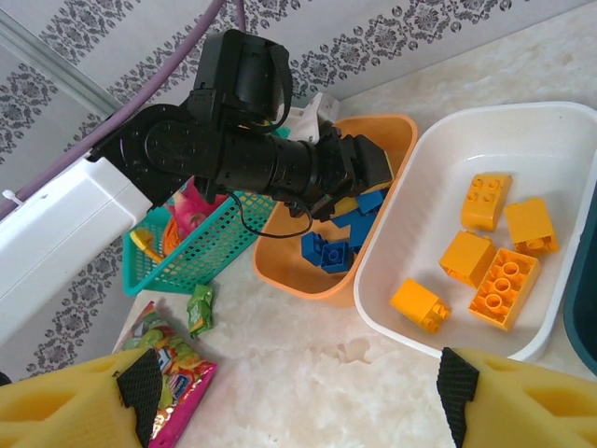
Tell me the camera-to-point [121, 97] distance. 76.9 cm.
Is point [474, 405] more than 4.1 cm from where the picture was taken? Yes.
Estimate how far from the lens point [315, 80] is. 62.1 cm.
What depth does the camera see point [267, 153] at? 31.2 cm.
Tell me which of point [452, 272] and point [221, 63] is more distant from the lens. Point [452, 272].
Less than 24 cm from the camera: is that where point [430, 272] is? No.
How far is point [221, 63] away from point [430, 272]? 27.9 cm.
